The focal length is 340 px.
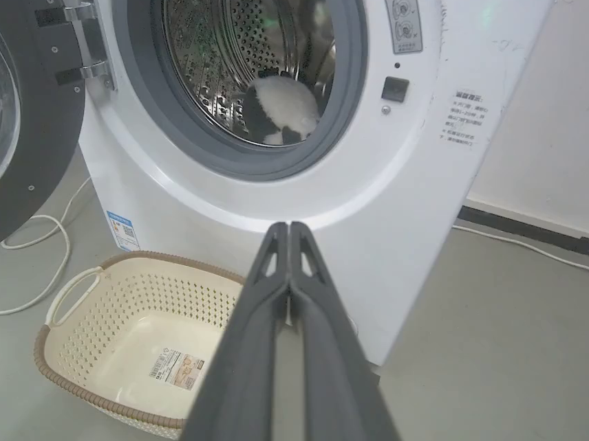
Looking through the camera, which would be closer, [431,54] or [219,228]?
[431,54]

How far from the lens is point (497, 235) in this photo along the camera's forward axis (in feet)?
2.975

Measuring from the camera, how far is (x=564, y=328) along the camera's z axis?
2.310 ft

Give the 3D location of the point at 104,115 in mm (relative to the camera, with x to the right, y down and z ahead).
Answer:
(-303, -169, 517)

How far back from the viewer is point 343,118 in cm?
37.2

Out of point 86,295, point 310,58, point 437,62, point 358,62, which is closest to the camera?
point 437,62

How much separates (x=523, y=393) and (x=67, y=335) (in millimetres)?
772

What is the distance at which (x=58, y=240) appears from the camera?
0.804 m

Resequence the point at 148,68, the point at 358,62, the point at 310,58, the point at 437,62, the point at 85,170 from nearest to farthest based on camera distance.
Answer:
1. the point at 437,62
2. the point at 358,62
3. the point at 148,68
4. the point at 310,58
5. the point at 85,170

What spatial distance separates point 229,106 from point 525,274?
0.778 metres

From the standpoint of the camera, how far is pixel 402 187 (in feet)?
1.212

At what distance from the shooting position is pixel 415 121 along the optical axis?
34.0cm

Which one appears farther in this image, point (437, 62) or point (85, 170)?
point (85, 170)

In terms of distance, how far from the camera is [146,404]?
530 millimetres

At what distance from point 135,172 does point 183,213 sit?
107mm

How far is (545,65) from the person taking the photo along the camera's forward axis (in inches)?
27.00

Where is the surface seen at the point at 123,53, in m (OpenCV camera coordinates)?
(-0.236, -0.230, 0.444)

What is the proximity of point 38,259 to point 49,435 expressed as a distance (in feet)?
1.363

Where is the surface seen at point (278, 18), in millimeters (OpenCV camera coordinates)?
(-35, -431, 701)

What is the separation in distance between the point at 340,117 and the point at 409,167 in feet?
0.303

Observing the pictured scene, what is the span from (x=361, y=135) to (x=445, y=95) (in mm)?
98

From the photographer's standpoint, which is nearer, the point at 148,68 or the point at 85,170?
the point at 148,68

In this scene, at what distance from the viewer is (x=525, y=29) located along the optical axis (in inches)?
9.92
